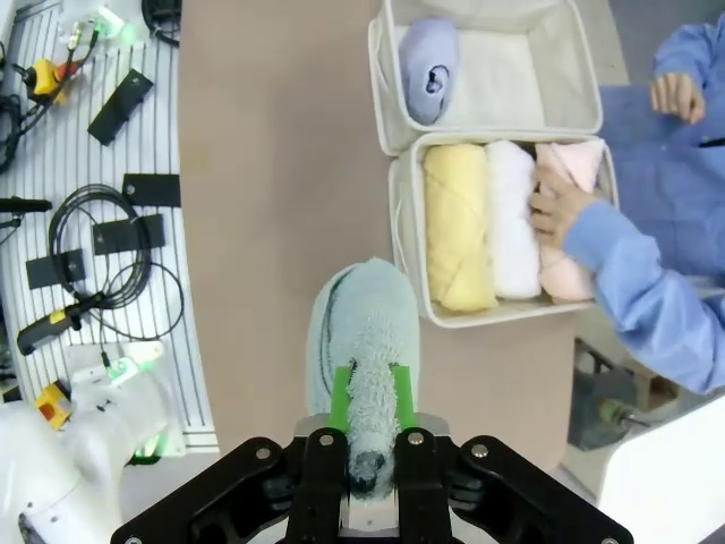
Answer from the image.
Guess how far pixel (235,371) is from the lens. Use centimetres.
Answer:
That's 57.5 centimetres.
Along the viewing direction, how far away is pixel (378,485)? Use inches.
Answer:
It's 3.9 inches away.
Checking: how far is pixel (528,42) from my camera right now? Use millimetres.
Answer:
Close to 553 millimetres.
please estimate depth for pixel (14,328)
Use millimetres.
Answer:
Looks like 654 millimetres.
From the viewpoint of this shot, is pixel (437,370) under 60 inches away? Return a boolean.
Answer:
True
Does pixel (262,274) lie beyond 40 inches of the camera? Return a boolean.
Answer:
False
